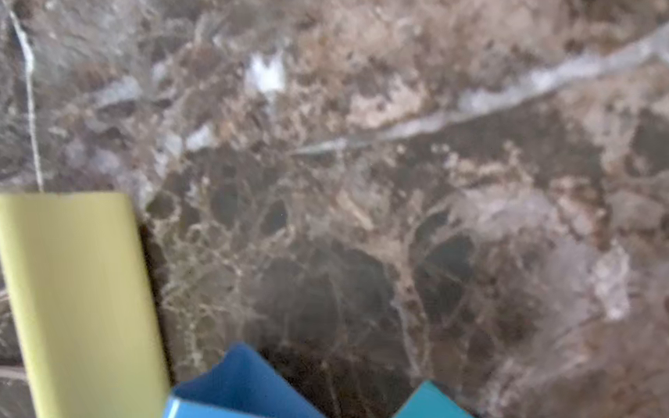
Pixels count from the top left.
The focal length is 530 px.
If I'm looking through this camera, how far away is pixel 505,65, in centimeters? Around 9.4 centimeters
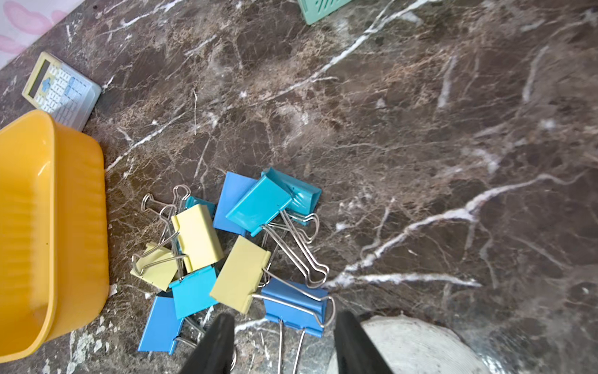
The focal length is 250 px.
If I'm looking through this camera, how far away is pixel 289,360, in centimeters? Around 20.9 centimeters
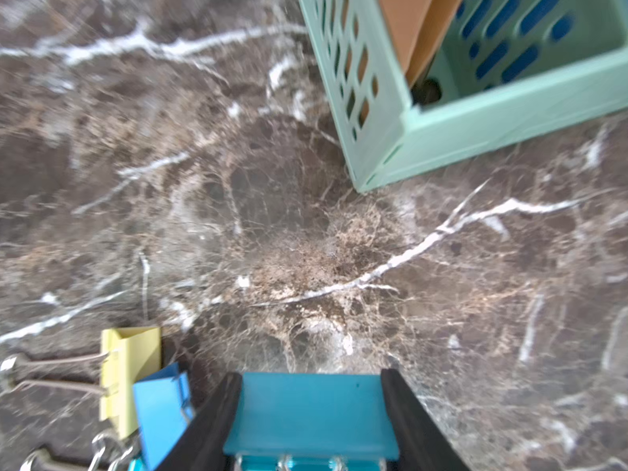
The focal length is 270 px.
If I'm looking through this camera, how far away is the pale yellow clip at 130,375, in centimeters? Around 14.6 centimeters
